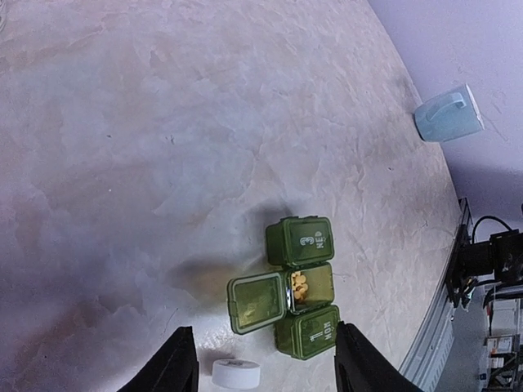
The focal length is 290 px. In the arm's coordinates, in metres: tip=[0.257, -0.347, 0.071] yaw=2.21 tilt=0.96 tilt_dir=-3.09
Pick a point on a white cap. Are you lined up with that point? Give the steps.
White cap: at (231, 373)
Spot straight below the gripper: (192, 320)
Error right in the picture: about 0.014 m
Error up in the picture: about -0.029 m
Picture right, in the arm's axes = (cos(yaw), sin(yaw)) = (cos(2.21), sin(2.21)) = (-0.597, 0.803)
Picture up, in the arm's axes = (-sin(yaw), cos(yaw)) = (-0.803, -0.597)
Move = error right * picture right + error up * picture up = 0.014 * (-0.597, 0.803) + (-0.029) * (-0.803, -0.597) = (0.015, 0.029) m
Target = tip + move = (0.257, -0.347) + (0.015, 0.029) = (0.272, -0.318) m
Length of the move = sqrt(0.015^2 + 0.029^2) = 0.033 m
Lined up (within 0.02 m)? 0.033 >= 0.02, so no
